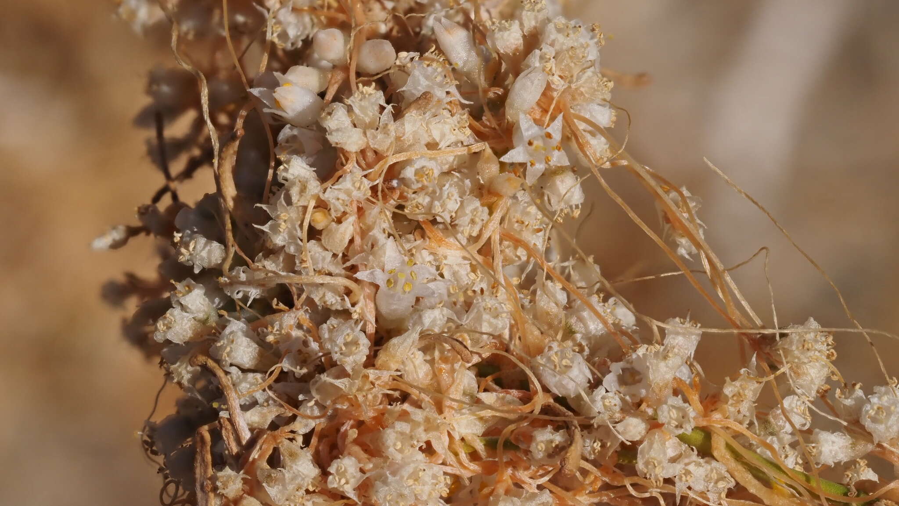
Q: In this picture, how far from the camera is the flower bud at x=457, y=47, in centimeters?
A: 7.3 centimeters
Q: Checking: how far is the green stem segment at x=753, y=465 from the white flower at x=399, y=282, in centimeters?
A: 3.0 centimeters
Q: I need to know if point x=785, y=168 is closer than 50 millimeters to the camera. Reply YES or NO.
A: NO
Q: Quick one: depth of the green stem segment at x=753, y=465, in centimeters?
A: 6.8 centimeters
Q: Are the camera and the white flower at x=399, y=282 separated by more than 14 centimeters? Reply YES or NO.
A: NO
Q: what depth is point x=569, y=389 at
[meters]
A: 0.069 meters
